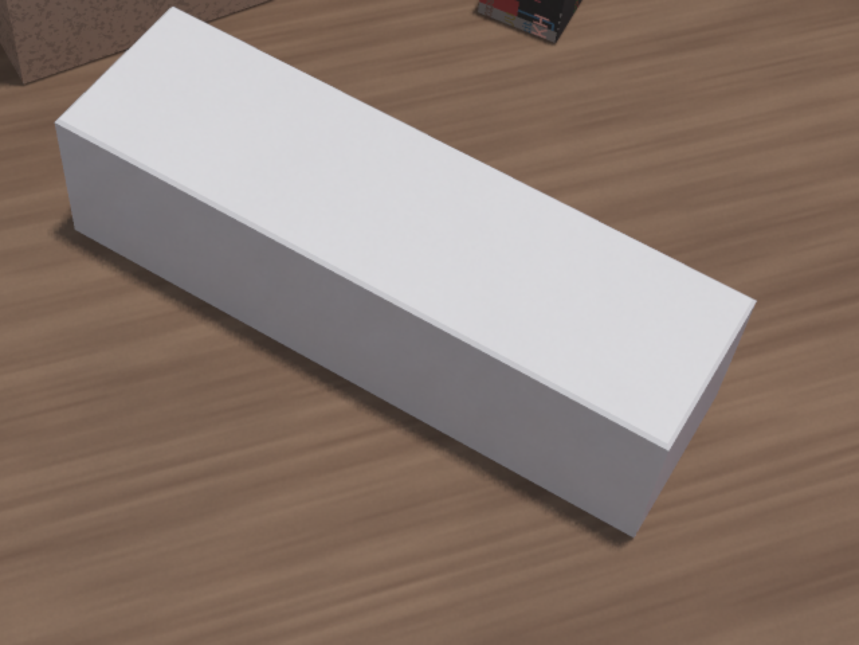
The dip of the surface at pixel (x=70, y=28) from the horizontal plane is 90 degrees.
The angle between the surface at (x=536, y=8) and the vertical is 0 degrees.
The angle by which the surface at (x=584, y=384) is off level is 0 degrees.
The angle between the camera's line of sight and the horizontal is 56 degrees.
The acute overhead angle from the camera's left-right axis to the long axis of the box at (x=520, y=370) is 31 degrees.
